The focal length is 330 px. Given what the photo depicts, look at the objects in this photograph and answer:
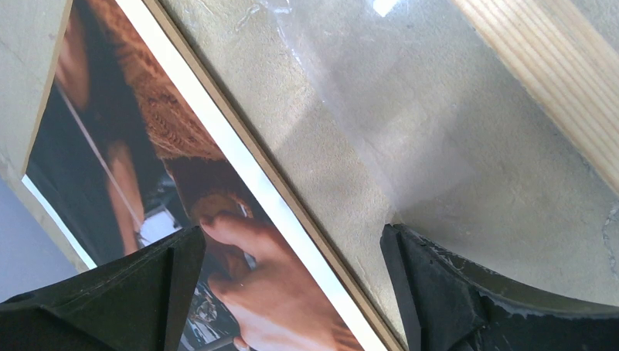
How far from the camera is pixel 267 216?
0.183 metres

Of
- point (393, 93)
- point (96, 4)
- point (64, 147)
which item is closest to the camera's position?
point (393, 93)

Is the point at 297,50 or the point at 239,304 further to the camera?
the point at 239,304

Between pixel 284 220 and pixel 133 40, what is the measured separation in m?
0.129

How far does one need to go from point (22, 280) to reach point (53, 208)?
0.133 metres

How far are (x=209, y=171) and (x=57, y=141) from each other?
17.9 cm

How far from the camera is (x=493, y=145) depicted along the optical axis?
0.116m

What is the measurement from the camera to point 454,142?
0.122 meters

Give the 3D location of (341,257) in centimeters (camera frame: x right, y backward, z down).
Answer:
(1.7, -17.3, 4.3)

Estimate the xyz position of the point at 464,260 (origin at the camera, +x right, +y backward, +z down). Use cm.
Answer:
(4.6, -9.9, 2.5)

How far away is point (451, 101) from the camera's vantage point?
0.118 metres

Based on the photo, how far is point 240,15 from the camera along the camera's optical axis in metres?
0.148

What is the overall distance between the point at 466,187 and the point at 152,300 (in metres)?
0.116

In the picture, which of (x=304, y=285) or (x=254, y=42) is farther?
(x=304, y=285)

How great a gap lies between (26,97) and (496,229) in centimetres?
36.6

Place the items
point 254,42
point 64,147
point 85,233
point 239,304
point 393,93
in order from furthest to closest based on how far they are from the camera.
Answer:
point 85,233 → point 64,147 → point 239,304 → point 254,42 → point 393,93

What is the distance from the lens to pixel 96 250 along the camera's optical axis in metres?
0.331

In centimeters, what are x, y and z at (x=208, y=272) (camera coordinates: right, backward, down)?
(-7.3, -24.0, 7.0)

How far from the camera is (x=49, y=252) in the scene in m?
0.425

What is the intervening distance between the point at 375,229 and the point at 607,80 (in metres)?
0.098

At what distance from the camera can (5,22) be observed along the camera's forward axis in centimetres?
25.5

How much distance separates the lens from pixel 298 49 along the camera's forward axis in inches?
5.51

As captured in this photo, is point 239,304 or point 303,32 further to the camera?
point 239,304
